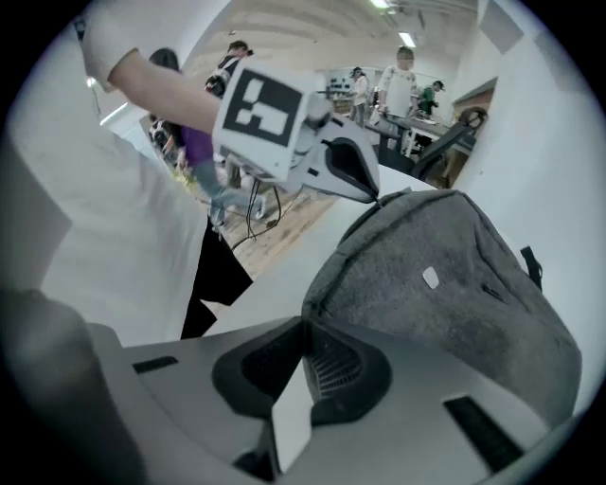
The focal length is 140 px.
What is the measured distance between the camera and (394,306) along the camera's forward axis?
0.13m

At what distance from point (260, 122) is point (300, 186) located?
0.07m

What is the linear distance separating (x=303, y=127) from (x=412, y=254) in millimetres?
176

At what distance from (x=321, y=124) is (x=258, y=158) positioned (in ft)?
0.24

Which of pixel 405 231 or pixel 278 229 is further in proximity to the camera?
pixel 278 229

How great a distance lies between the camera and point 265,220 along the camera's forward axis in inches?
54.56

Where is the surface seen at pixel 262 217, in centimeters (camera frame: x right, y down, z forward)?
(-42.9, -28.7, 141.2)

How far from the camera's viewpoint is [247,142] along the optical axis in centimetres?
8.1

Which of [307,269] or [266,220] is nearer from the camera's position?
[307,269]

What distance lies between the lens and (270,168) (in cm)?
9.8

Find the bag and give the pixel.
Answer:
(455, 283)

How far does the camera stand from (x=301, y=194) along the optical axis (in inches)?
61.37

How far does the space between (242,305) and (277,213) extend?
133.1 cm

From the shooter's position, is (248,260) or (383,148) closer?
(383,148)

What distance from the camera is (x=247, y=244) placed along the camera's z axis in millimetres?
1241

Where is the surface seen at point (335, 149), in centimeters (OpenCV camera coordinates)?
(3.6, -11.4, 14.9)

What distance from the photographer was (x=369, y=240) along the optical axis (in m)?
0.14

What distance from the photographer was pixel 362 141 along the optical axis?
0.14 metres
